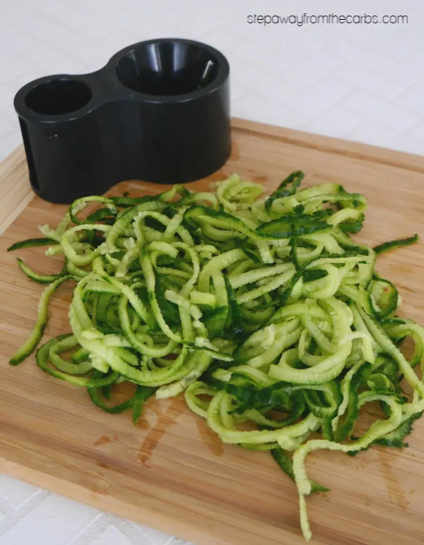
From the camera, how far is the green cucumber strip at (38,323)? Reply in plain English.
The green cucumber strip at (38,323) is at a depth of 59 cm.
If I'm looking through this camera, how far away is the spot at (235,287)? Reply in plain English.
The distance between the lens and the spot at (235,287) is 57 cm.
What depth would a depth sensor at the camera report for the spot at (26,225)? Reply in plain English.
The distance between the lens and the spot at (26,225) is 66 cm.
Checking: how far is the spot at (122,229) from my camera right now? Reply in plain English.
Seen from the camera, the spot at (122,229) lies at a depth of 62 cm.
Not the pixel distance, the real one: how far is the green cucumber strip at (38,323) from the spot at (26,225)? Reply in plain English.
The real-world distance between the green cucumber strip at (38,323) and the spot at (26,225) is approximately 9 cm.
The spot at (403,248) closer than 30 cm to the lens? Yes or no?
no
